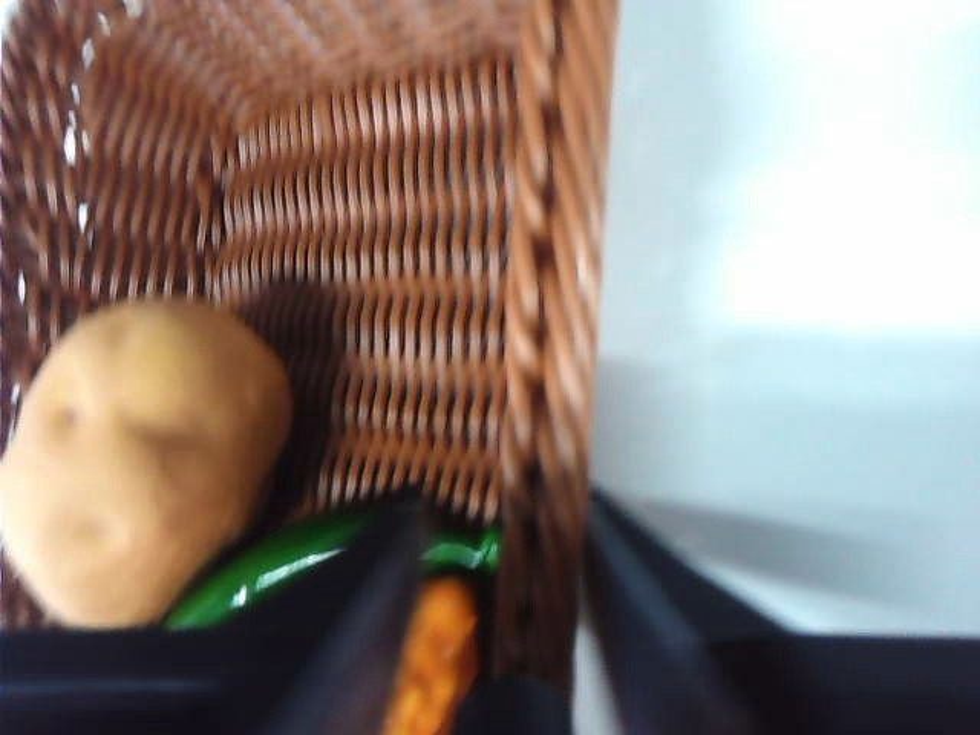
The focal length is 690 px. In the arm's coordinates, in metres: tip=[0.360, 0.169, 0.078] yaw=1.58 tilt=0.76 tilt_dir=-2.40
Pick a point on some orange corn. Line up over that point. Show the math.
Orange corn: at (437, 660)
Spot straight below the gripper: (507, 531)
Gap right in the picture ~ -0.028 m
Gap up in the picture ~ -0.029 m
Picture right, in the arm's axes = (cos(yaw), sin(yaw)) = (cos(1.58), sin(1.58)) = (-0.009, 1.000)
Picture up, in the arm's axes = (-sin(yaw), cos(yaw)) = (-1.000, -0.009)
Move = gap right * picture right + gap up * picture up = -0.028 * (-0.009, 1.000) + (-0.029) * (-1.000, -0.009) = (0.029, -0.028) m
Target = tip + move = (0.360, 0.169) + (0.029, -0.028) = (0.389, 0.141) m
Length of the move = sqrt(0.029**2 + (-0.028)**2) = 0.040 m
Lined up to begin with (within 0.02 m)? 0.040 >= 0.02, so no
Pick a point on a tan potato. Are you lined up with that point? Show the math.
Tan potato: at (140, 461)
Spot straight below the gripper: (507, 531)
Gap right in the picture ~ -0.098 m
Gap up in the picture ~ 0.013 m
Picture right, in the arm's axes = (cos(yaw), sin(yaw)) = (cos(1.58), sin(1.58)) = (-0.009, 1.000)
Picture up, in the arm's axes = (-sin(yaw), cos(yaw)) = (-1.000, -0.009)
Move = gap right * picture right + gap up * picture up = -0.098 * (-0.009, 1.000) + 0.013 * (-1.000, -0.009) = (-0.012, -0.098) m
Target = tip + move = (0.360, 0.169) + (-0.012, -0.098) = (0.348, 0.071) m
Length of the move = sqrt((-0.012)**2 + (-0.098)**2) = 0.099 m
Lined up (within 0.02 m)? 0.099 >= 0.02, so no
